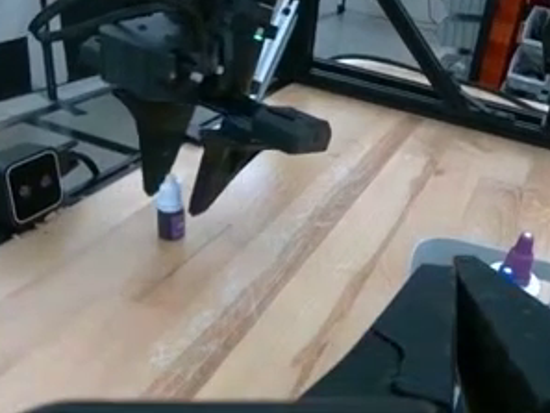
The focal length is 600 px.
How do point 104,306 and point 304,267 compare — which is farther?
point 304,267

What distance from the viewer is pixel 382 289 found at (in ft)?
1.40

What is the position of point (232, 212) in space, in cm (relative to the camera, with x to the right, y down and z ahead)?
(-3.2, 0.4, 50.8)

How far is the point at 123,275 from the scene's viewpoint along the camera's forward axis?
425 mm

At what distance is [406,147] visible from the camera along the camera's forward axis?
653 mm

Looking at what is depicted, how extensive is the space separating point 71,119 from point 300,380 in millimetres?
2495

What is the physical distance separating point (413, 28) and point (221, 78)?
39.6cm

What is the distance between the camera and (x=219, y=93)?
15.83 inches

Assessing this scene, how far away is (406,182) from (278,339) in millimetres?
259

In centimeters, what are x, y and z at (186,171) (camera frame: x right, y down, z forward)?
(-7.6, -3.2, 56.4)

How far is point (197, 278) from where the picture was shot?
0.43 meters

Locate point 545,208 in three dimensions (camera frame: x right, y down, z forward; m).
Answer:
(0.262, 0.003, 0.554)

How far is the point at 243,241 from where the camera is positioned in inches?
18.50

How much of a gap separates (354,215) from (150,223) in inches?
6.38

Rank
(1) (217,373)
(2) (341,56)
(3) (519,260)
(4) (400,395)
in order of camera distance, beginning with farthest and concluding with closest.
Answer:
(2) (341,56) > (1) (217,373) > (3) (519,260) > (4) (400,395)

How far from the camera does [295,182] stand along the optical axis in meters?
0.56

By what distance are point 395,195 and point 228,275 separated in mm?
195

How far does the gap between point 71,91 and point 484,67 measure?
71.93 inches

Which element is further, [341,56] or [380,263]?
[341,56]

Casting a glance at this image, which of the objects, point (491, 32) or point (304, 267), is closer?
point (304, 267)

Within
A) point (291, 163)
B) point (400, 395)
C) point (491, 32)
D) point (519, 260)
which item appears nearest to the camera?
point (400, 395)

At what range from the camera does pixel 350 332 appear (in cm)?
38.6

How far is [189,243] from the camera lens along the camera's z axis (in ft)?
1.52
